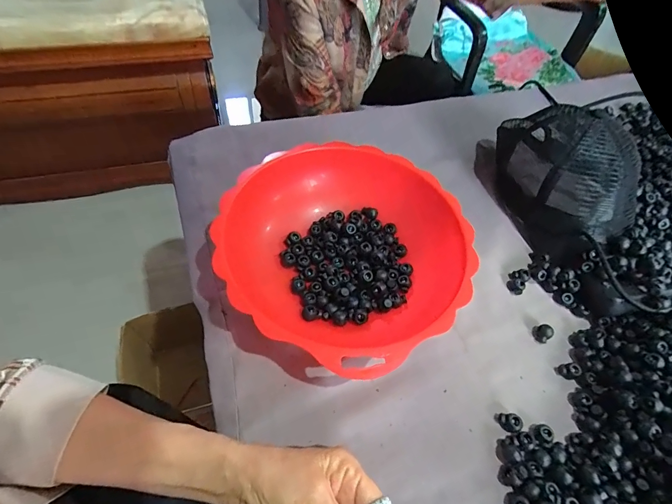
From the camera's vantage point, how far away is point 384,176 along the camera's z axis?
417 millimetres

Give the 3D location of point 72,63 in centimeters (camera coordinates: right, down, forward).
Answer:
(-57.8, -41.3, 81.0)

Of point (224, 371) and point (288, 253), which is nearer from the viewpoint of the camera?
point (224, 371)

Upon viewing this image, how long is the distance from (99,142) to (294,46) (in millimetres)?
633

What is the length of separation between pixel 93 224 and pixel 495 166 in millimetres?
1230

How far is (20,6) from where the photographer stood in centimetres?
76.9

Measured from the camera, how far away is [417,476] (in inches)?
12.02

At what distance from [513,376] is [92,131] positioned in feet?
3.549

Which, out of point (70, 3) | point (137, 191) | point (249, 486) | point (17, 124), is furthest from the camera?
point (137, 191)

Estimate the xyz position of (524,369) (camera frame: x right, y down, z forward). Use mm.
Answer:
(190, 118, 371)

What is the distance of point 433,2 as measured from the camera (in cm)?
105.0

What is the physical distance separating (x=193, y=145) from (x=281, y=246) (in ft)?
0.715

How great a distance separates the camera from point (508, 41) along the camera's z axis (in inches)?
46.87

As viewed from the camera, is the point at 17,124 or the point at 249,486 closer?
the point at 249,486

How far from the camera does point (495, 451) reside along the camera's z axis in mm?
323

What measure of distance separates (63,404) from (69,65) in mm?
839

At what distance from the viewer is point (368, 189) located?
42.7 cm

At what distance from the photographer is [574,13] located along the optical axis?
3.701ft

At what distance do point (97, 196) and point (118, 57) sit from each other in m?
0.498

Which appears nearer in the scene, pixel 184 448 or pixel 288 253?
pixel 184 448

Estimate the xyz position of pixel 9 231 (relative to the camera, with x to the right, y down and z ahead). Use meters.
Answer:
(-1.018, -0.064, 1.154)

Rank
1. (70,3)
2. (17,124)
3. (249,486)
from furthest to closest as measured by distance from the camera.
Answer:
(17,124) → (70,3) → (249,486)

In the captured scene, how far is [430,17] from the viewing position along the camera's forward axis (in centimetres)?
108.6
